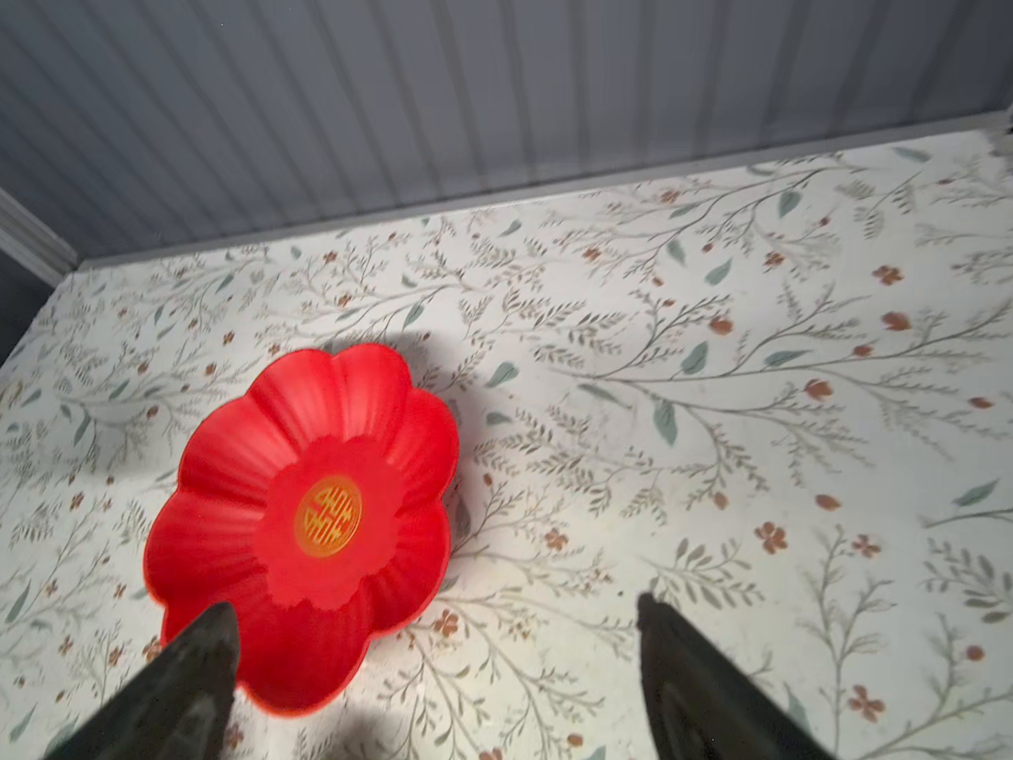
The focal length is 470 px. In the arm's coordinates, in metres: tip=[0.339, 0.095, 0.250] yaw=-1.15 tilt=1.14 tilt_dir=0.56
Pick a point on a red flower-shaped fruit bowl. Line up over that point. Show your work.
Red flower-shaped fruit bowl: at (300, 526)
Where the gripper would land: (556, 702)
Offset right in the picture ≈ -0.189 m
Offset up in the picture ≈ 0.116 m
Picture right, in the arm's axes = (cos(yaw), sin(yaw)) = (cos(-1.15), sin(-1.15)) = (0.408, -0.913)
Picture up, in the arm's axes = (-sin(yaw), cos(yaw)) = (0.913, 0.408)
Move = offset right × picture right + offset up × picture up = -0.189 × (0.408, -0.913) + 0.116 × (0.913, 0.408) = (0.029, 0.220) m
Target = tip + move = (0.339, 0.095) + (0.029, 0.220) = (0.368, 0.315) m
Distance to move = √(0.029² + 0.220²) = 0.222 m
Lined up before the move (within 0.02 m)? 0.222 ≥ 0.02, so no
